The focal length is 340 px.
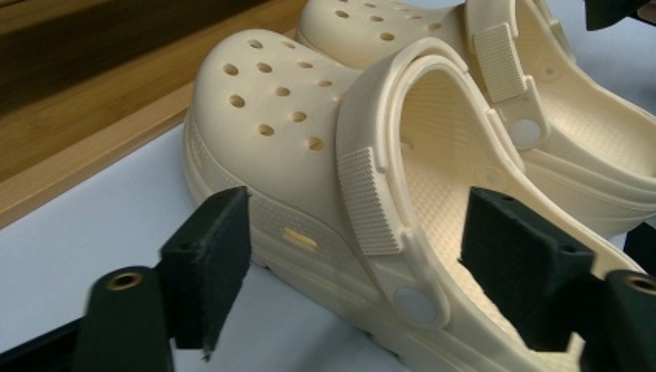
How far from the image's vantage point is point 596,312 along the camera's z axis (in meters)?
0.07

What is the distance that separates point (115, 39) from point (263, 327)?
0.860 ft

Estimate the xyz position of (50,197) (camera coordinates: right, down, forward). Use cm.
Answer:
(-15.9, 0.6, 19.0)

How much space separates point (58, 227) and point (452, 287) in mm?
204

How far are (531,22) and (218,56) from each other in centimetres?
18.6

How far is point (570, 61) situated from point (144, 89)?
289 mm

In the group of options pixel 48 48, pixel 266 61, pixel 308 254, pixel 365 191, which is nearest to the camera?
pixel 365 191

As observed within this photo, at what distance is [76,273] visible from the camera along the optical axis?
17.1cm

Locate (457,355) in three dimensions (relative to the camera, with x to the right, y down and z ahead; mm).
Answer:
(50, 66, 130)

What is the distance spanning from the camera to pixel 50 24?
10.88 inches

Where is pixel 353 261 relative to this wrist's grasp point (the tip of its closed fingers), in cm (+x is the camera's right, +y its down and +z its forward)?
(0.1, 2.3, 2.6)

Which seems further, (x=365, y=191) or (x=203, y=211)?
(x=365, y=191)

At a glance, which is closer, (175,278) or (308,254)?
(175,278)

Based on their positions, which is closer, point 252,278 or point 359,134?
point 359,134

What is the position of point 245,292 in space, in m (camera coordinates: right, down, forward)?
(-0.043, 0.055, 0.176)

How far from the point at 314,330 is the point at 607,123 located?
0.702ft

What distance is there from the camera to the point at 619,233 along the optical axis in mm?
199

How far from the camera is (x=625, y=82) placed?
0.32 metres

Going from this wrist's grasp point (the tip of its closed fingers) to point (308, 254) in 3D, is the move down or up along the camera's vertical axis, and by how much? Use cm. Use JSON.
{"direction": "down", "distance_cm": 2.3}

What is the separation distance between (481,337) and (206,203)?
105mm

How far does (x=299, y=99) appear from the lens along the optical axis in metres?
0.16

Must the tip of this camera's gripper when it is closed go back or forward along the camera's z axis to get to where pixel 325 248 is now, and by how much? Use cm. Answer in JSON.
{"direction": "forward", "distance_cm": 3.0}

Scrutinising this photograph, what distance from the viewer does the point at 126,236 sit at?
0.607ft

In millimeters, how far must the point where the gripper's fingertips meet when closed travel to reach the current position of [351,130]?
29

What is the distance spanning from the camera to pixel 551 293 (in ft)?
0.23

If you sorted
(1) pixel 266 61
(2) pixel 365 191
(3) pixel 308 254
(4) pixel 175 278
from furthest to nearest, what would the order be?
(1) pixel 266 61 → (3) pixel 308 254 → (2) pixel 365 191 → (4) pixel 175 278

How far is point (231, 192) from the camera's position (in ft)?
0.31
